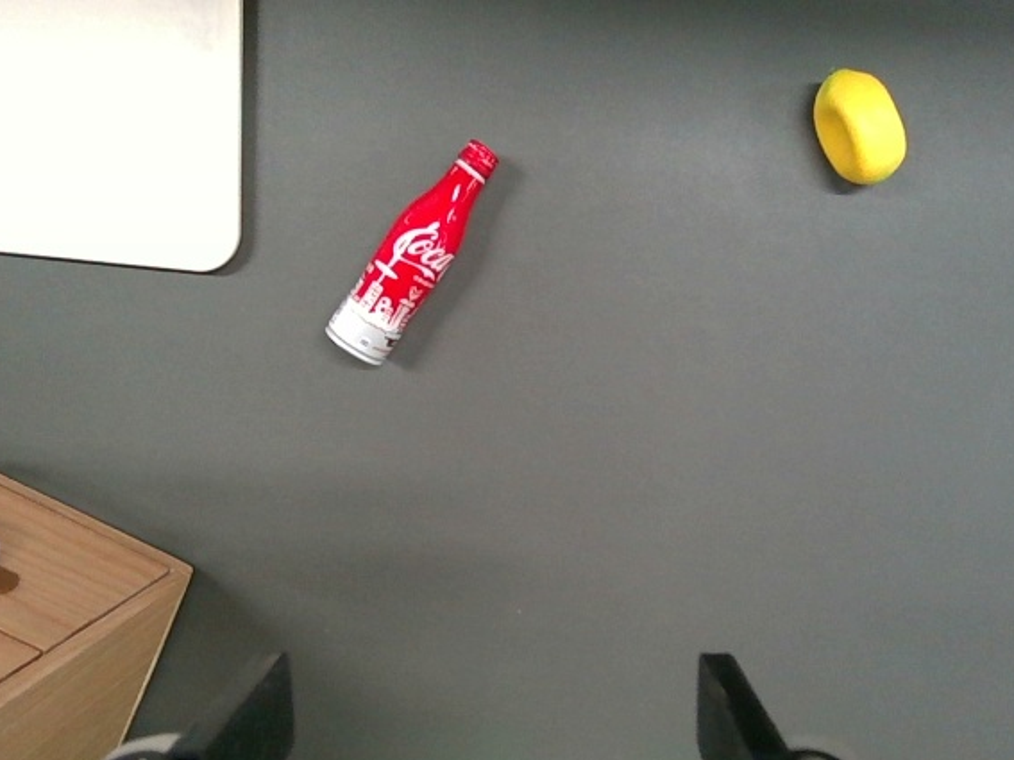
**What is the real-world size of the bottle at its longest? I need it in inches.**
7.3 inches

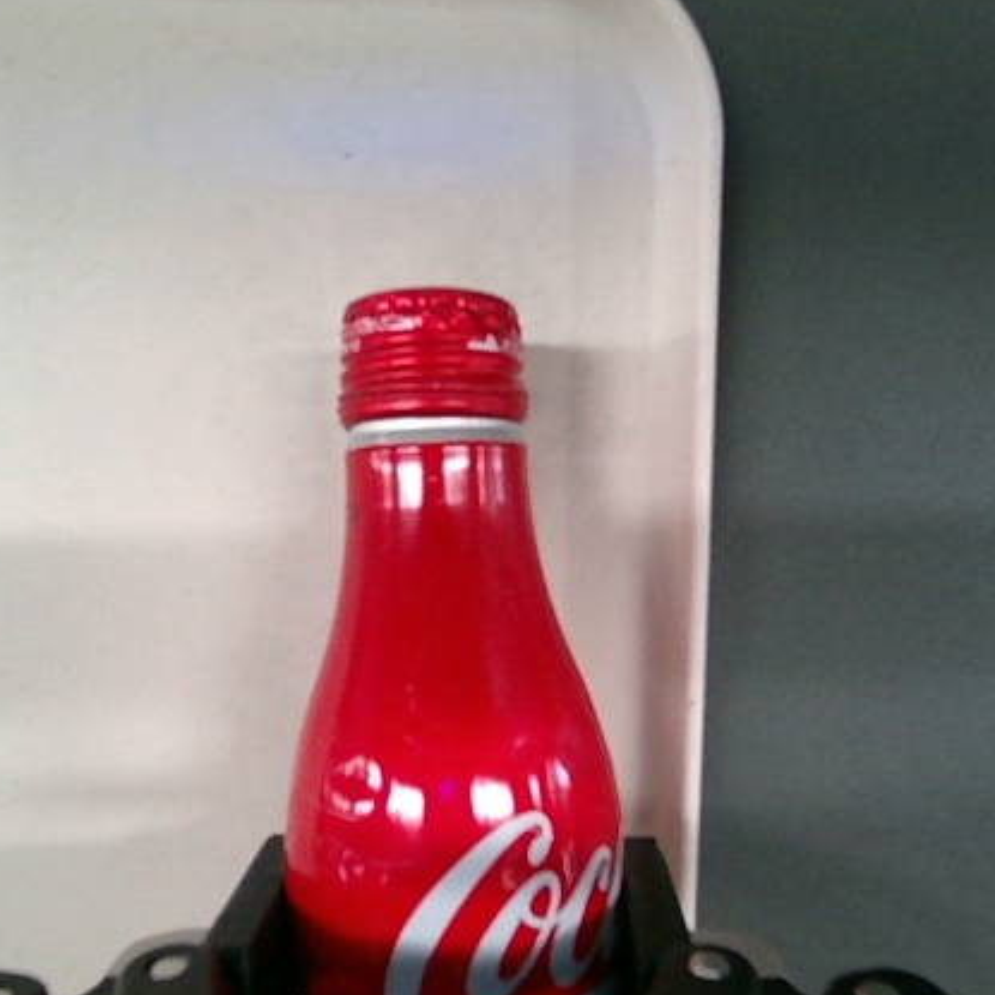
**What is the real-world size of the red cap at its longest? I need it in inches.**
1.0 inches

